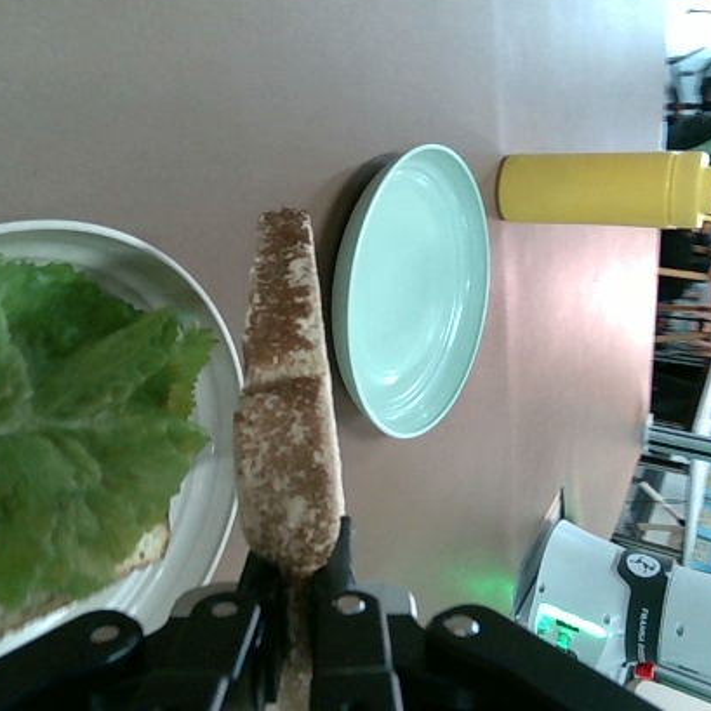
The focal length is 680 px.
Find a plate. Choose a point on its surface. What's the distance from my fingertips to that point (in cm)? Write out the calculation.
Where the fingertips would meet: at (305, 555), depth: about 16.4 cm
Plate: at (409, 294), depth: about 49.5 cm
Forward = object depth - fingertip depth = 49.5 - 16.4 = 33.1 cm
Right of the fingertips: about 5.5 cm
Down from the fingertips: about -6.7 cm
Straight-line distance = sqrt(forward^2 + right^2 + down^2) = sqrt(33.1^2 + 5.5^2 + (-6.7)^2) = 34.2 cm
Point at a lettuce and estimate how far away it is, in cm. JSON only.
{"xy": [19, 440], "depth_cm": 21.9}
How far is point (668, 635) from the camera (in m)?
0.76
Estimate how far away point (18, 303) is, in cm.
23.0
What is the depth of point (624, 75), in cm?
98.0
